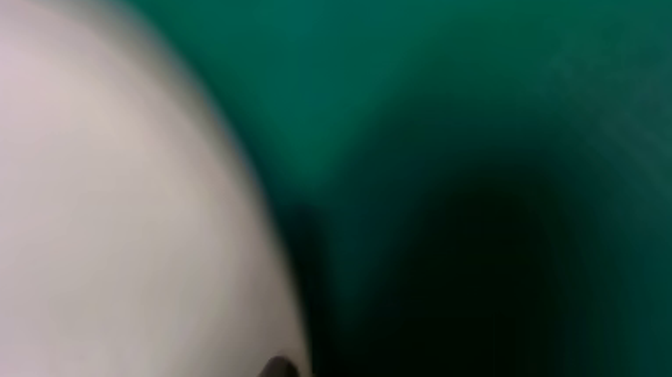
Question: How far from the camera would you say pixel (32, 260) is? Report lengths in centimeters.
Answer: 12.0

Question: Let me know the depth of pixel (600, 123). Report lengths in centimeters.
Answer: 9.1

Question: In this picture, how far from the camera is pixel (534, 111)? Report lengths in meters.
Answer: 0.094

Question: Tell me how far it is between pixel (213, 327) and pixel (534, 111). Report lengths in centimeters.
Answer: 6.9

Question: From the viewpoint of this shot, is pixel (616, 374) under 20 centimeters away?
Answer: yes

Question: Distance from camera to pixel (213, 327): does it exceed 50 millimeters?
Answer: yes

